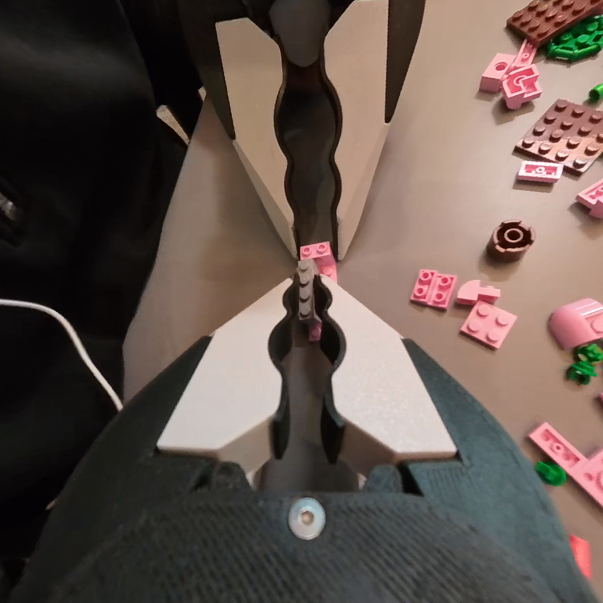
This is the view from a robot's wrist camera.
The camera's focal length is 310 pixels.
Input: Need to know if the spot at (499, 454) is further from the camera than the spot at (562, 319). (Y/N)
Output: N
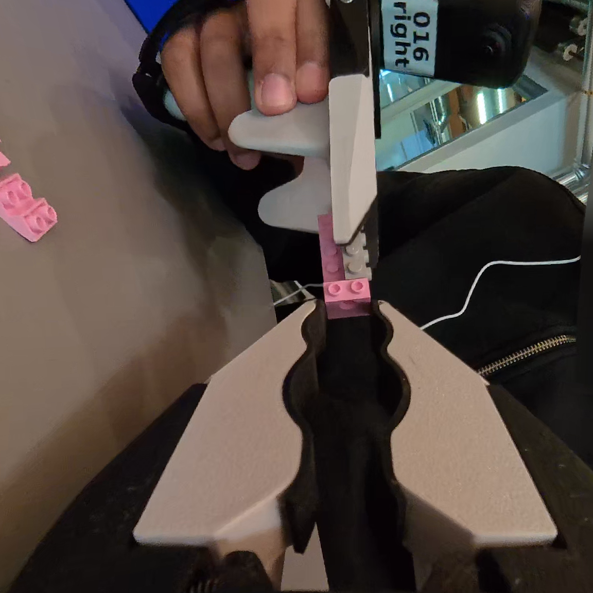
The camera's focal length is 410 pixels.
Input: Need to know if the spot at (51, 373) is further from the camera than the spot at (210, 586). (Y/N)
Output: Y
